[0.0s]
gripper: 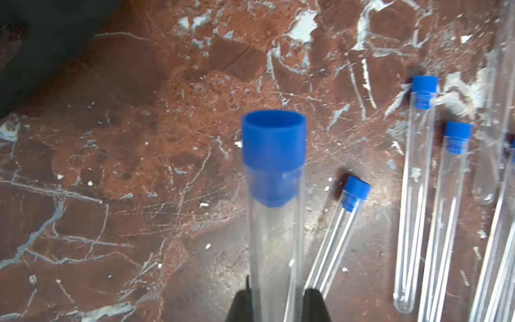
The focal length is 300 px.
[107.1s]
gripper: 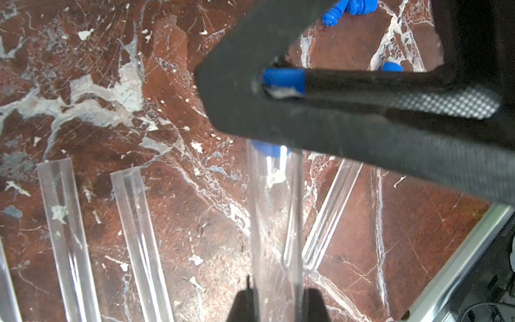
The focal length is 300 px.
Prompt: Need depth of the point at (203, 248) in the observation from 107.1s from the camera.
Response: approximately 203 mm

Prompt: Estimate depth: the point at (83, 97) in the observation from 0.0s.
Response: approximately 171 mm

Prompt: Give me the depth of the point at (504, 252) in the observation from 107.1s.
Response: approximately 268 mm

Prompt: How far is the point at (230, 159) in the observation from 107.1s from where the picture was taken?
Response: approximately 205 mm

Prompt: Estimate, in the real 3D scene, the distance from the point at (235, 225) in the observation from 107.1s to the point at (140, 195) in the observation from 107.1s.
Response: approximately 62 mm

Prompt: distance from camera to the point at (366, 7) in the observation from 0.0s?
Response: approximately 182 mm

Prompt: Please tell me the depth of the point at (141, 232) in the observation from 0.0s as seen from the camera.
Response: approximately 191 mm

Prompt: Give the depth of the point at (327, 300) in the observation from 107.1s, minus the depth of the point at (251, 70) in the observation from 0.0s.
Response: 50 mm

